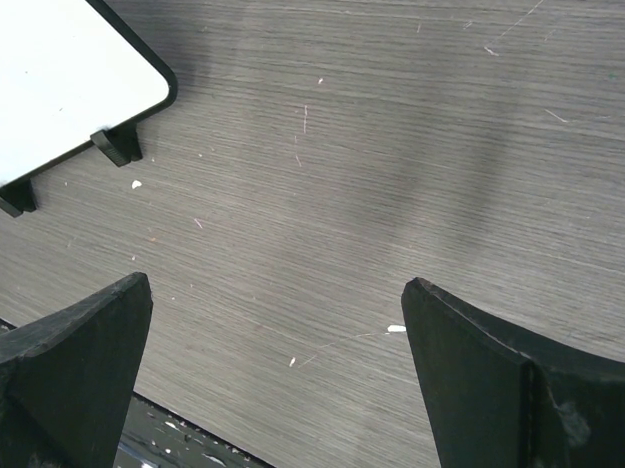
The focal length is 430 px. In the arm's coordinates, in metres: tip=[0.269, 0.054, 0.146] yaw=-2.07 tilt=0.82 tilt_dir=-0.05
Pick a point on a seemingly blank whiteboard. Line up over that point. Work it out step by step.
Seemingly blank whiteboard: pixel (5, 73)
Going straight down, the gripper lands at: (369, 231)
Gap right in the picture ≈ -0.217 m
Gap up in the picture ≈ 0.099 m
Picture right, in the arm's axes = (cos(yaw), sin(yaw)) = (cos(-2.07), sin(-2.07)) = (-0.479, -0.878)
Picture up, in the arm's axes = (-sin(yaw), cos(yaw)) = (0.878, -0.479)
Move = gap right · picture right + gap up · picture up = -0.217 · (-0.479, -0.878) + 0.099 · (0.878, -0.479) = (0.191, 0.143) m
Goal = tip + move = (0.269, 0.054) + (0.191, 0.143) = (0.460, 0.197) m
Distance to move = √(0.191² + 0.143²) = 0.239 m
Lined up already (within 0.02 m)? 0.239 ≥ 0.02, so no
